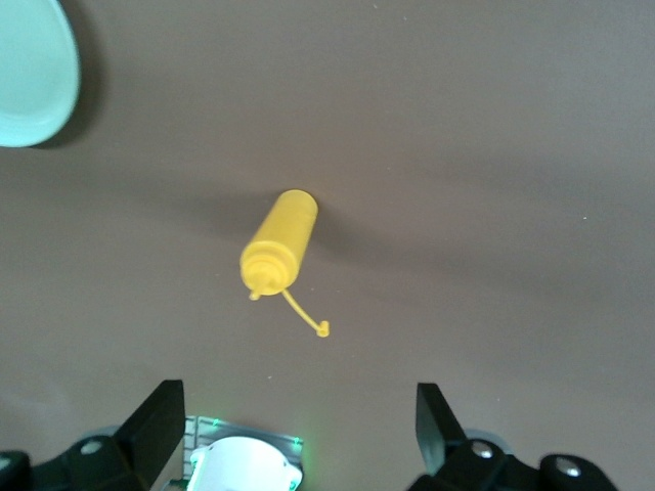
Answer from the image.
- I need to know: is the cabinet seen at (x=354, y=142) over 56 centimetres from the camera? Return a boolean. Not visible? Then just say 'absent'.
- absent
- what is distance of the mint green plate seen at (x=30, y=72) to the camera
(in cm)
Not visible? Then just say 'absent'.
- That's 40.1 centimetres.
- Determine whether the yellow mustard bottle seen at (x=278, y=240) is positioned at a distance of less than 60 centimetres from the camera. Return a boolean. Not visible? Then just say 'absent'.
- true
- What's the depth of the spot at pixel (x=532, y=382) in this frame? (in cm)
- Depth: 53.3 centimetres.
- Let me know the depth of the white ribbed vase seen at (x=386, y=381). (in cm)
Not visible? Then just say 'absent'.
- absent
